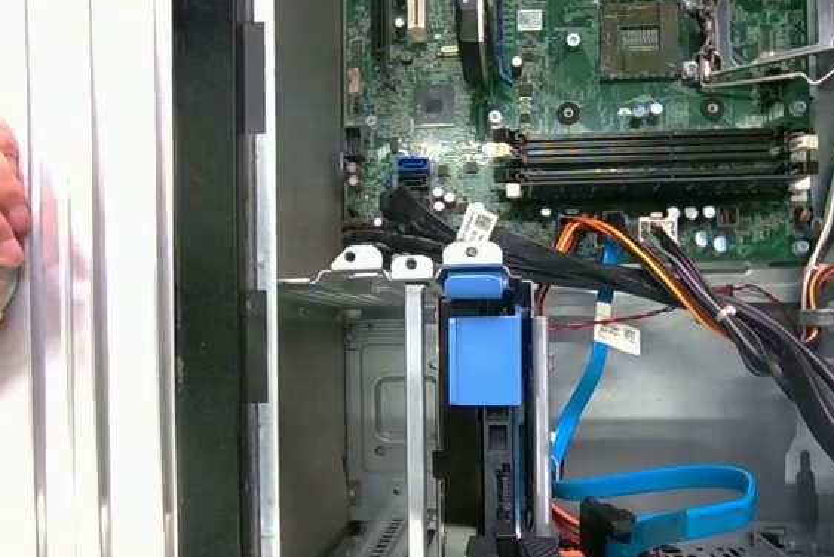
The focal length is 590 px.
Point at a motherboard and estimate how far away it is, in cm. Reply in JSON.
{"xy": [545, 98], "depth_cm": 31.3}
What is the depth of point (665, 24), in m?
0.31
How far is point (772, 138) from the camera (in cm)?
29.8
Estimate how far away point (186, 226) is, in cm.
16.1
